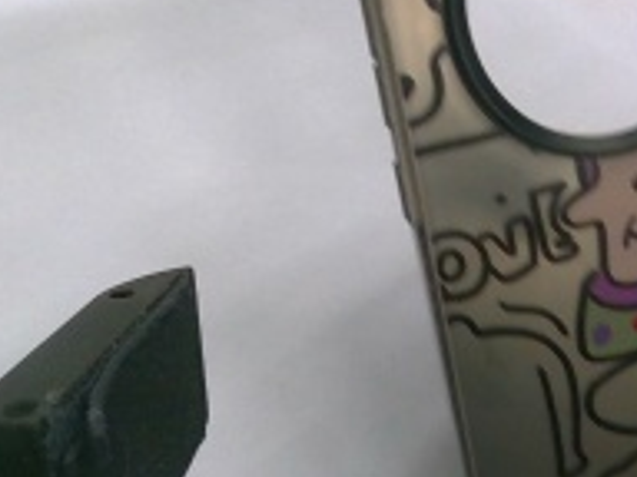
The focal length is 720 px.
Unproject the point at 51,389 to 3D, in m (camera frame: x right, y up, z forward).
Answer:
(-0.025, -0.014, 0.071)

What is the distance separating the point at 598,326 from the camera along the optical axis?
0.446 feet

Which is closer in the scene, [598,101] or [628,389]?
[628,389]

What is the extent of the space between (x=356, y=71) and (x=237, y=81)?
0.048 metres

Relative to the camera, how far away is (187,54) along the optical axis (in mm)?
246

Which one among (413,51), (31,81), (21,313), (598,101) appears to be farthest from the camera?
(598,101)

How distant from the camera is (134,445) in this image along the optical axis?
81 mm

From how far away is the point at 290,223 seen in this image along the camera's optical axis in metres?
0.225

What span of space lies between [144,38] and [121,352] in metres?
0.183

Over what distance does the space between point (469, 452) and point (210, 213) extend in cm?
10.9

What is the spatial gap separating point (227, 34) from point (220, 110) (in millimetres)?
34

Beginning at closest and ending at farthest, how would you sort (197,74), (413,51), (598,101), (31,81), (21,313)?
(413,51)
(21,313)
(31,81)
(197,74)
(598,101)

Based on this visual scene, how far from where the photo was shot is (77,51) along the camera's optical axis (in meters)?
0.232

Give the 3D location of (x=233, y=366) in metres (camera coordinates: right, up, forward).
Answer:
(-0.022, -0.034, 0.195)

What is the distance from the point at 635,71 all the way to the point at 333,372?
236mm

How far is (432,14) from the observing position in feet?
0.399

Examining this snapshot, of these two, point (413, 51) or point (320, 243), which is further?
point (320, 243)

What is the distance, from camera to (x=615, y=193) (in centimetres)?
12.9

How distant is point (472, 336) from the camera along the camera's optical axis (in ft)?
0.444

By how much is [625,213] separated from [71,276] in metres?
0.136

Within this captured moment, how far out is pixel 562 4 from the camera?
1.134 ft

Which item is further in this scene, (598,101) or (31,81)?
(598,101)

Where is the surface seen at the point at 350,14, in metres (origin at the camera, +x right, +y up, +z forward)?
(0.013, 0.086, 0.286)
